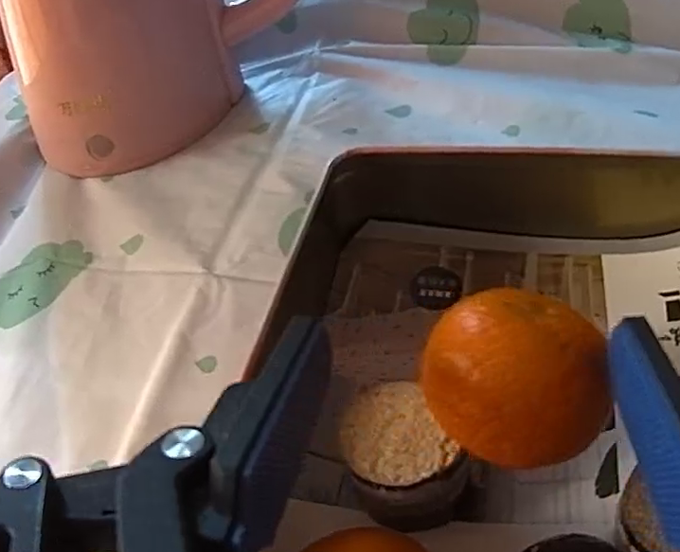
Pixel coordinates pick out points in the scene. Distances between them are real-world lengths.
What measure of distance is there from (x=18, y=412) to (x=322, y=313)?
134 millimetres

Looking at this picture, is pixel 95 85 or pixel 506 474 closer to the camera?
pixel 506 474

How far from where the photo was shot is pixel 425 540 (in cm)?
15.0

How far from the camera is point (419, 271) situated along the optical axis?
0.22m

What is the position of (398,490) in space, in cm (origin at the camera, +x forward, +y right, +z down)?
(13.5, 1.2, 5.3)

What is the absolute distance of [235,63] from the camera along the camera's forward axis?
33.3cm

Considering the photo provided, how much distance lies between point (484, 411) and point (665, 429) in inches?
1.64

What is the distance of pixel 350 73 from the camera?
0.33m

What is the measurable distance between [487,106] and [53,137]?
0.807 ft

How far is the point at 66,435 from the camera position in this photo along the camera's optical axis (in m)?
0.20

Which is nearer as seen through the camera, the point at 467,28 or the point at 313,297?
the point at 313,297

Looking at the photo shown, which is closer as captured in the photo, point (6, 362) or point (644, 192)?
point (644, 192)

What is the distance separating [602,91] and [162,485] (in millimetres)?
289

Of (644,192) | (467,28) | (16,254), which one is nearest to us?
(644,192)

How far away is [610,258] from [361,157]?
0.332 ft

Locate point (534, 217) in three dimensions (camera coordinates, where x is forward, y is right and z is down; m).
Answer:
(0.208, 0.073, -0.021)

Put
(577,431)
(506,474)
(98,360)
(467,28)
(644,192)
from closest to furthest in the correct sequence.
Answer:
(577,431) → (506,474) → (644,192) → (98,360) → (467,28)

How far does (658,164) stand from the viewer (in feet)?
0.57

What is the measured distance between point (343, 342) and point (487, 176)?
78 millimetres

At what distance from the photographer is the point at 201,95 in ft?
1.02

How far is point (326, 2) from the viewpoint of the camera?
1.138 ft

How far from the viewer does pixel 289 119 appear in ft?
1.02

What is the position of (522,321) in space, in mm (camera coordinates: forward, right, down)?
(118, 38, 10)
